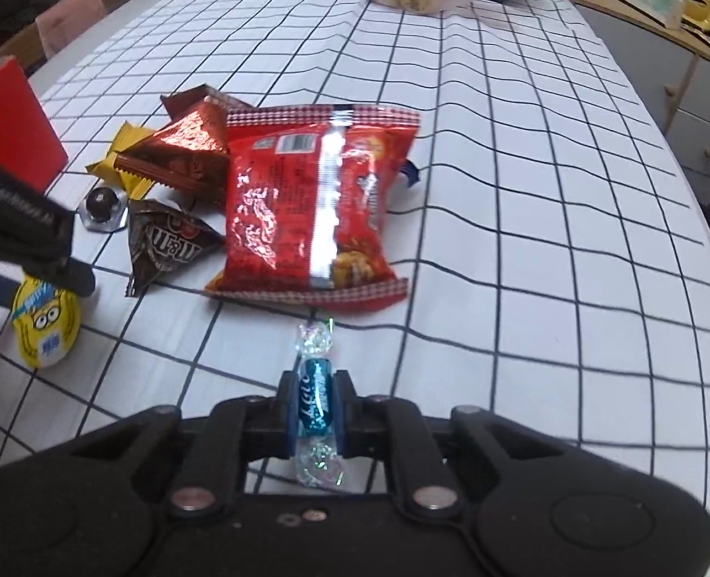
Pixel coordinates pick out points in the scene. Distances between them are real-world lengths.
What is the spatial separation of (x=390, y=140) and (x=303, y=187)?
48 mm

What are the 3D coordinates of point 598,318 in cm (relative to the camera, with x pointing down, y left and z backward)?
(1.6, -13.3, -19.6)

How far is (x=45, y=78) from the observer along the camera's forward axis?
0.378m

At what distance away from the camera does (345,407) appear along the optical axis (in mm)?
105

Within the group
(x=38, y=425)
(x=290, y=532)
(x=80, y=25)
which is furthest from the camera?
(x=80, y=25)

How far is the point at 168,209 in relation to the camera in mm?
192

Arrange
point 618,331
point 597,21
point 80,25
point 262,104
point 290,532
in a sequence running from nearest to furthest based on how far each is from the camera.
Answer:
point 290,532, point 618,331, point 262,104, point 597,21, point 80,25

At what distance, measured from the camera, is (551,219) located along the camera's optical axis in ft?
0.763

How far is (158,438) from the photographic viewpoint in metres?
0.072

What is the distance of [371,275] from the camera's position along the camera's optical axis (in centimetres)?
17.9

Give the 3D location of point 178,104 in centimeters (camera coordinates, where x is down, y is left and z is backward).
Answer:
(-12.1, 11.3, -23.0)

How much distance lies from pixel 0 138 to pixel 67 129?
11.7cm

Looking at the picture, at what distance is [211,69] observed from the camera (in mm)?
337

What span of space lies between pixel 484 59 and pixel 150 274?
35.4cm

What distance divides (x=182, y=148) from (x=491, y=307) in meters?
0.183

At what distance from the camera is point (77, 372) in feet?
0.573

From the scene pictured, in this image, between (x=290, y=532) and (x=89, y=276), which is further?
(x=89, y=276)

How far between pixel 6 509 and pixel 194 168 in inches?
7.82

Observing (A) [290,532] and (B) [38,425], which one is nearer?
(A) [290,532]

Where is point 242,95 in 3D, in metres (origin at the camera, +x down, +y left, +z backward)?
(-0.161, 0.091, -0.306)

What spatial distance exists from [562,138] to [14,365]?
408mm

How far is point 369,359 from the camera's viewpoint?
0.183 m
